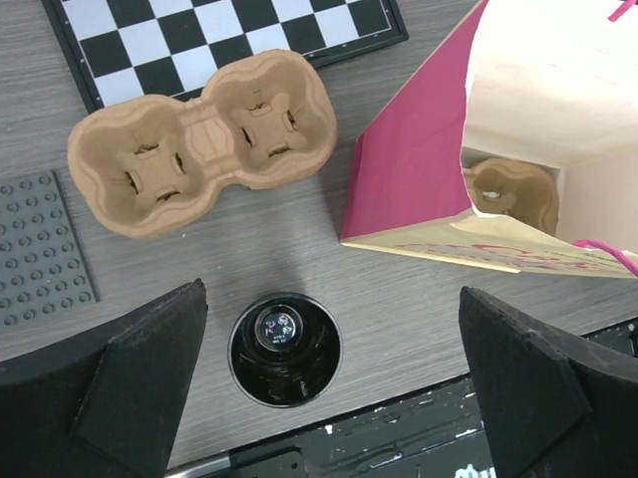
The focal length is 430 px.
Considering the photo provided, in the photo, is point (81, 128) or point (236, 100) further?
point (236, 100)

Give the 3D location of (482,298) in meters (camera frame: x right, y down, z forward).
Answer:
(0.049, 0.018, 0.126)

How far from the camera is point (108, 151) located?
369mm

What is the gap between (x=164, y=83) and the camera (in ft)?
1.325

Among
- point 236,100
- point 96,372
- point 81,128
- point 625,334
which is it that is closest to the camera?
point 96,372

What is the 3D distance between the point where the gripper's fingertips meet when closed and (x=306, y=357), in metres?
0.245

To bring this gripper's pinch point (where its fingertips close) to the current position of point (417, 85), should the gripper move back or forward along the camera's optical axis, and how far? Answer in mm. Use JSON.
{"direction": "forward", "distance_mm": 118}

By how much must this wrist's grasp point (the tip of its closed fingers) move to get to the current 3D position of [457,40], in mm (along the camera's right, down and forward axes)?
(64, -118, 61)

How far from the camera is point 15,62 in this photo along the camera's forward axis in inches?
15.90

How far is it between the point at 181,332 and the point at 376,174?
0.236m

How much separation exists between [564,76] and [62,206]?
0.417m

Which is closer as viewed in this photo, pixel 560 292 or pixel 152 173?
pixel 152 173

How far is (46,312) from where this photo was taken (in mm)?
400

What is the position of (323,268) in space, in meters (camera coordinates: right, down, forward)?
(0.005, 0.030, 0.445)

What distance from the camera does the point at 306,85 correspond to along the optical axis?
1.222 feet

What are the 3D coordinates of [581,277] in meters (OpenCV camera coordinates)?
(0.309, 0.045, 0.490)

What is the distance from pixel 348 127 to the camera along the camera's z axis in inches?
17.74

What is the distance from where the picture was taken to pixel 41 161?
0.406 m

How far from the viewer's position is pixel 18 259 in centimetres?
39.6

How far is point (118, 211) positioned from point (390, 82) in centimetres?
29.8

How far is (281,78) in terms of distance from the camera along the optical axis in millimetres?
385

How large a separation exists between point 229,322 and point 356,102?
0.261 meters

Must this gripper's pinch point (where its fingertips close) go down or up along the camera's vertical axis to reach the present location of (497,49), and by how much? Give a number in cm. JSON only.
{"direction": "up", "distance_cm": 12.7}

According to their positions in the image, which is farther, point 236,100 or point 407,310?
point 407,310

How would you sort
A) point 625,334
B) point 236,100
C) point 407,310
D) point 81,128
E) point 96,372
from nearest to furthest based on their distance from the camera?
point 96,372
point 81,128
point 236,100
point 407,310
point 625,334

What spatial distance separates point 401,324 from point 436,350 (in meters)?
0.050

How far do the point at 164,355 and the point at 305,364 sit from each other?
271 mm
